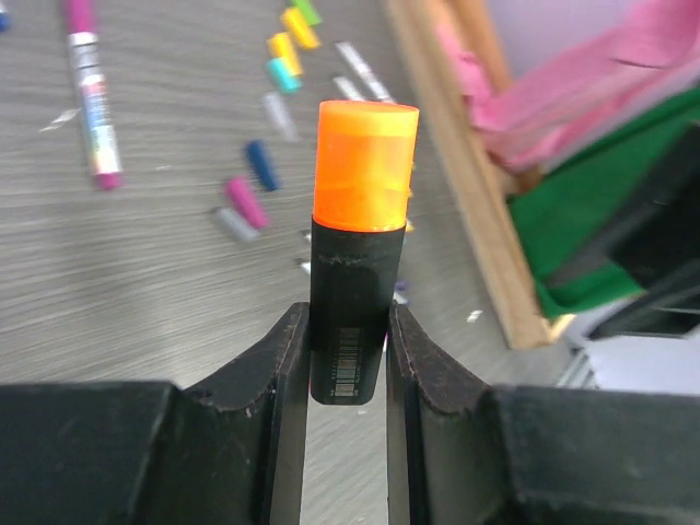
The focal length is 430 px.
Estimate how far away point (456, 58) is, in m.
0.59
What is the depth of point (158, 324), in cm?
25.6
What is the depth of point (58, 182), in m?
0.24
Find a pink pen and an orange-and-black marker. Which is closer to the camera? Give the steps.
Pink pen: at (101, 141), depth ~ 25.1 cm
Orange-and-black marker: at (365, 137), depth ~ 10.7 cm
Depths: 10.7 < 25.1
Answer: orange-and-black marker
